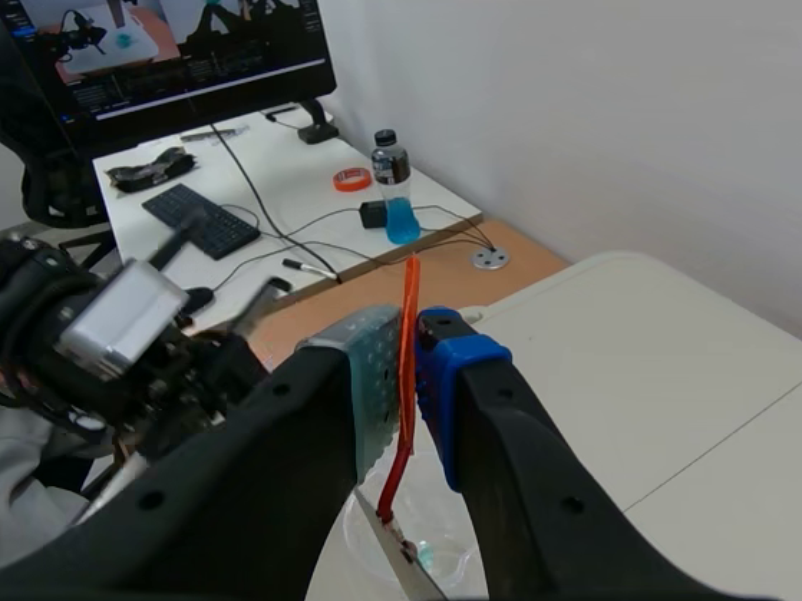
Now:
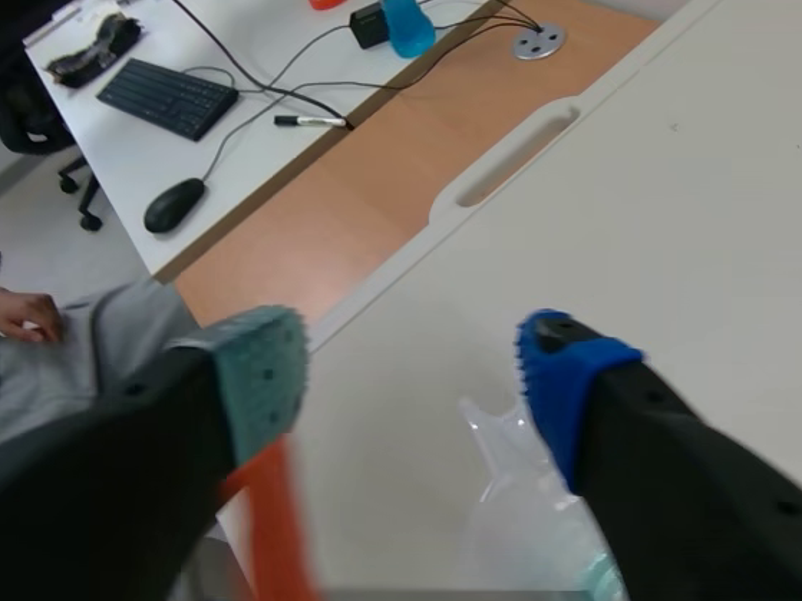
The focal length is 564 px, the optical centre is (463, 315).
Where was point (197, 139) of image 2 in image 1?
[217, 259]
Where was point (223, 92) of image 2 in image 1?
[248, 230]
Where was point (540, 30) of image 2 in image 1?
[493, 250]
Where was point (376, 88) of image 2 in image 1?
[366, 258]
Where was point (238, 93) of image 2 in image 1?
[260, 234]
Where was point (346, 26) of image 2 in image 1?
[357, 209]
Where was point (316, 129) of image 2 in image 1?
[313, 276]
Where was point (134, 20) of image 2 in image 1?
[192, 156]
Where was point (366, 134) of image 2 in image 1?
[350, 289]
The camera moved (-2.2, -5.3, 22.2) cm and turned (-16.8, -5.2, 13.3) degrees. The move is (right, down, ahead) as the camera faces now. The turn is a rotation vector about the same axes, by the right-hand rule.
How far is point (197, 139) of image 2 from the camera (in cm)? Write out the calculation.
Same point in image 1: (217, 259)
Lens distortion: small
Without the rotation = (217, 259) rotated by (16.8, 5.2, -13.3) degrees = (237, 145)
Shift in x = 237 - 197 = 40 px
Pixels from centre = 237 - 463 = -226 px
Depth = (focal length * move right - pixels from centre * move ahead) / shift = (564 * (-2.2) - (-226) * 22.2) / 40 = (-1240.8 - (-5017.2)) / 40 = 3776.4 / 40 = 94.4 cm
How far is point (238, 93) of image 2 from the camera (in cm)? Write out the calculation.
Same point in image 1: (260, 234)
Lens distortion: small
Without the rotation = (260, 234) rotated by (16.8, 5.2, -13.3) degrees = (270, 107)
Shift in x = 270 - 238 = 32 px
Pixels from centre = 270 - 463 = -193 px
Depth = (focal length * move right - pixels from centre * move ahead) / shift = (564 * (-2.2) - (-193) * 22.2) / 32 = (-1240.8 - (-4284.6)) / 32 = 3043.8 / 32 = 95.1 cm
